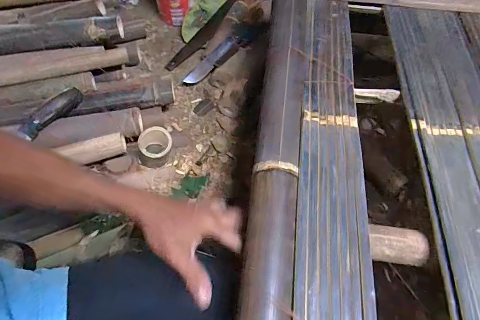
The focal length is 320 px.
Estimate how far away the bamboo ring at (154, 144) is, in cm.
79.2
